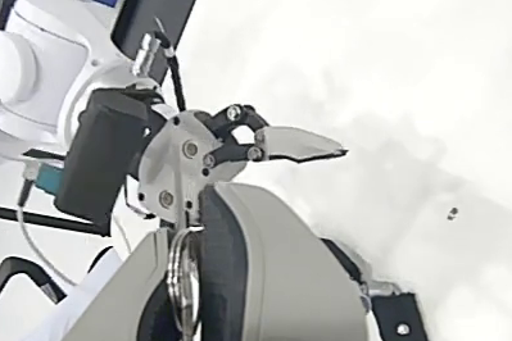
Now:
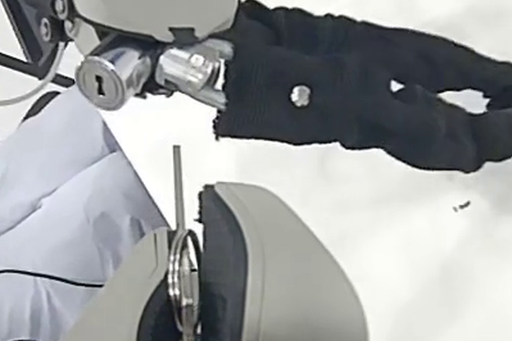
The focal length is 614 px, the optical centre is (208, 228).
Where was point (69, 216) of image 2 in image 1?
out of view
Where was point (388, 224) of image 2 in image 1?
out of view
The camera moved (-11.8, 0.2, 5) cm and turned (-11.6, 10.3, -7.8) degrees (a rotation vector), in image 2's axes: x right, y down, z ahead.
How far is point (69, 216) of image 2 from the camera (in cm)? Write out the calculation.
Match in image 1: out of view, so can't triangulate
Depth ≈ 85.3 cm
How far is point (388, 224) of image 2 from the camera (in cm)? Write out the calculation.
Match in image 1: out of view, so can't triangulate
Depth ≈ 45.8 cm
